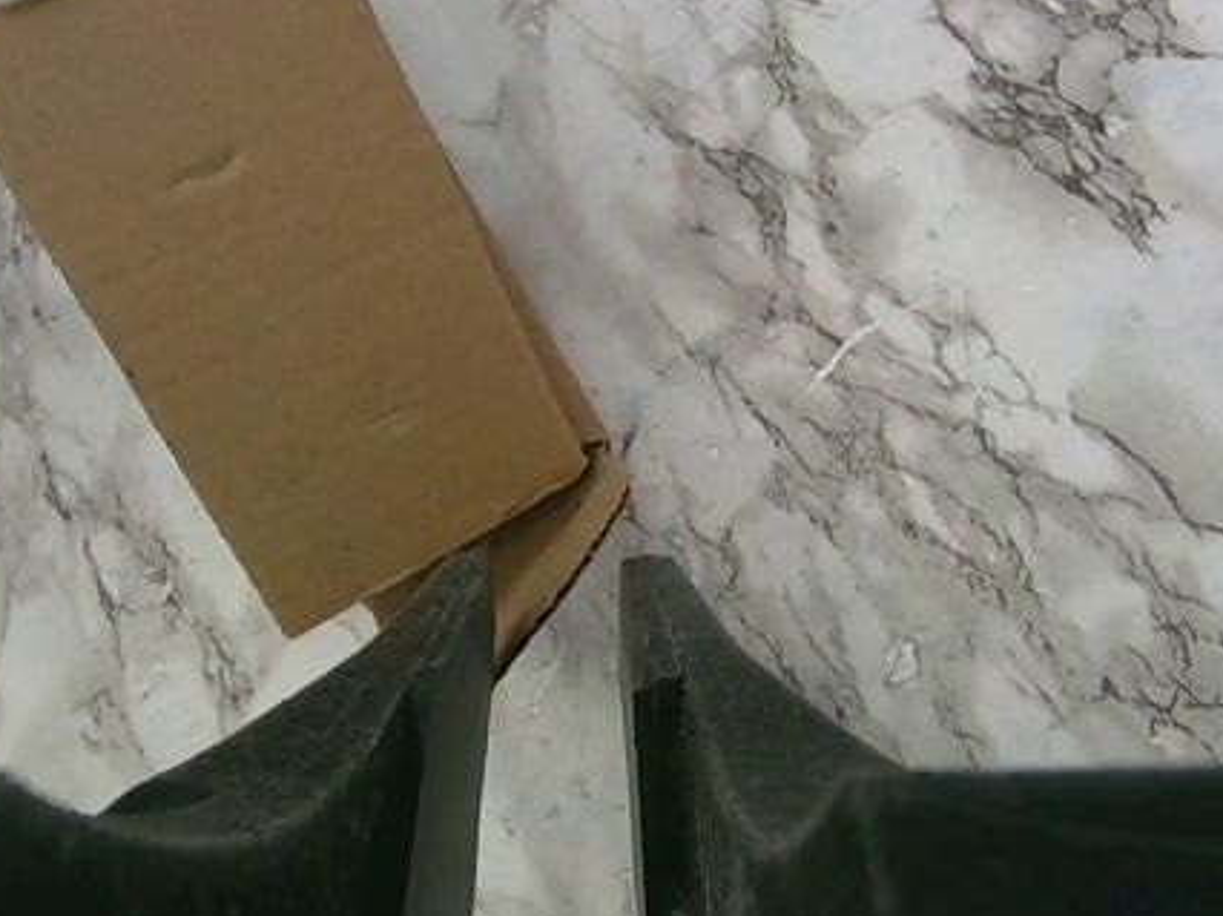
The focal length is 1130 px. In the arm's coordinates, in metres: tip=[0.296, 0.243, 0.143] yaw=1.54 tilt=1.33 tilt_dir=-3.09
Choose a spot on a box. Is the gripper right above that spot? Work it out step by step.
Box: pixel (205, 127)
Going straight down, the gripper lands at: (751, 735)
Gap right in the image ≈ -0.035 m
Gap up in the image ≈ 0.052 m
Image right, in the arm's axes = (cos(yaw), sin(yaw)) = (cos(1.54), sin(1.54)) = (0.031, 1.000)
Image up, in the arm's axes = (-sin(yaw), cos(yaw)) = (-1.000, 0.031)
Move = gap right × image right + gap up × image up = -0.035 × (0.031, 1.000) + 0.052 × (-1.000, 0.031) = (-0.053, -0.033) m
Goal = tip + move = (0.296, 0.243) + (-0.053, -0.033) = (0.243, 0.210) m
Length of the move = √((-0.053)² + (-0.033)²) = 0.062 m
Lined up (within 0.02 m)? 0.062 ≥ 0.02, so no
